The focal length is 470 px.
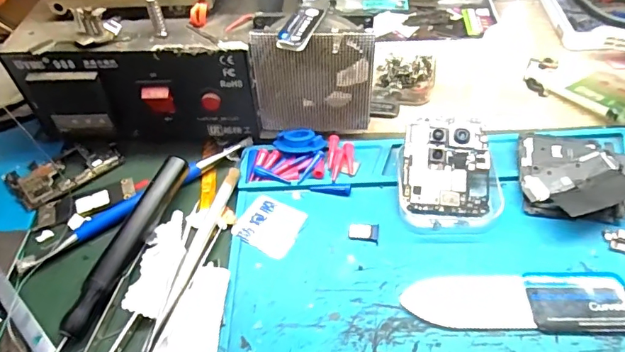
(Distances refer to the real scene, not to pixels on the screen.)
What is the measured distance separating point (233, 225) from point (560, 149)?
225 mm

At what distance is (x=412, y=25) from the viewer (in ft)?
1.469

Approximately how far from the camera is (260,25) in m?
0.314

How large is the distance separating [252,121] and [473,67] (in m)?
0.192

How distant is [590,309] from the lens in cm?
25.2

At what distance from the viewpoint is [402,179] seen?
1.003 feet

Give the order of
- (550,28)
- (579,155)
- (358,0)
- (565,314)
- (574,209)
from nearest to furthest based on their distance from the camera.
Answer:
(565,314) → (574,209) → (579,155) → (550,28) → (358,0)

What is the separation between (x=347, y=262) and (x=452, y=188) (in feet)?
0.273

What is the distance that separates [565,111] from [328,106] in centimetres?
18.3

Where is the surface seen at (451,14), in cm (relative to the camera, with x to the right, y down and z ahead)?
(13.1, -15.3, 44.9)

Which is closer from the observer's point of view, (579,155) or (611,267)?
(611,267)

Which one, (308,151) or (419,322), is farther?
(308,151)

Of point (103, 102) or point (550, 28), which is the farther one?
point (550, 28)

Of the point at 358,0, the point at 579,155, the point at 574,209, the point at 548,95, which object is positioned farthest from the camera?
the point at 358,0

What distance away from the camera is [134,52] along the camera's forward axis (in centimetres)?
29.9

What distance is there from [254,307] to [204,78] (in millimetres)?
149

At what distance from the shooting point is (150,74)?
30.8cm

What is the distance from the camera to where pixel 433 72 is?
394 millimetres

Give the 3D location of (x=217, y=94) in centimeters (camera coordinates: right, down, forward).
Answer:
(-6.4, -5.5, 31.8)

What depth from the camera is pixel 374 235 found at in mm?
295

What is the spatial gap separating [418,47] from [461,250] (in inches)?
8.11

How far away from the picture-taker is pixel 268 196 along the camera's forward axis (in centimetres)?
32.2

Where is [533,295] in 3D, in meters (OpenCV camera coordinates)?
(0.122, 0.066, 0.261)
